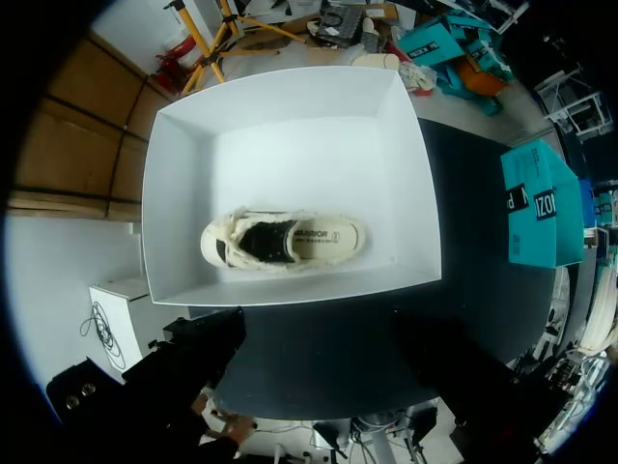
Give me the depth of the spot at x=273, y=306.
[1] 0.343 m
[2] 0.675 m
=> 1
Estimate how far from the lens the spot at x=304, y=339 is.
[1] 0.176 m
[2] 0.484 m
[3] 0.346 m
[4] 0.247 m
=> 3
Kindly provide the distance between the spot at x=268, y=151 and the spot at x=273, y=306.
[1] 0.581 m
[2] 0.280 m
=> 2
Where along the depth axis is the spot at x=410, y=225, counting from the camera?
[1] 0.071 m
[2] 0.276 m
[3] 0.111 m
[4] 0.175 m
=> 2
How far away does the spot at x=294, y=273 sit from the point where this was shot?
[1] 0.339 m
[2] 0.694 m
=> 1
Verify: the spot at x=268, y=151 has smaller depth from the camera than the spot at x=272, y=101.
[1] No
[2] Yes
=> 1
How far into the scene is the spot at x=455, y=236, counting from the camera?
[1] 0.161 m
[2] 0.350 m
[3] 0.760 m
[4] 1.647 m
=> 2
